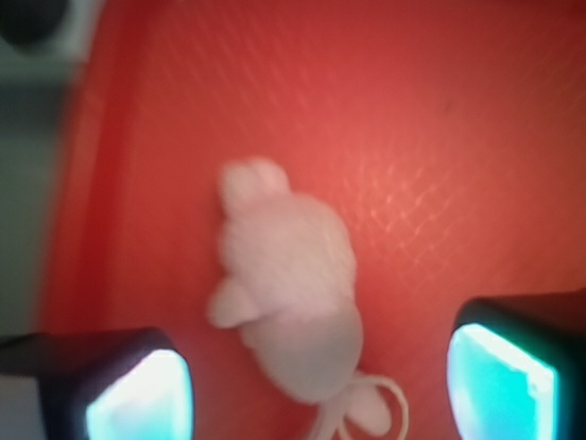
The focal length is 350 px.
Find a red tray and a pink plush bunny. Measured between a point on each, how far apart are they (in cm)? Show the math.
Red tray: at (475, 102), depth: about 14.6 cm
Pink plush bunny: at (287, 291), depth: about 10.2 cm
Difference across the image: about 10.2 cm
Depth difference = 14.6 - 10.2 = 4.4 cm
Distance = sqrt(difference across the image^2 + depth difference^2) = sqrt(10.2^2 + 4.4^2) = 11.1 cm
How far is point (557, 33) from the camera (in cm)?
15.3
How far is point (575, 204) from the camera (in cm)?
14.6
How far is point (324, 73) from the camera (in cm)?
14.1
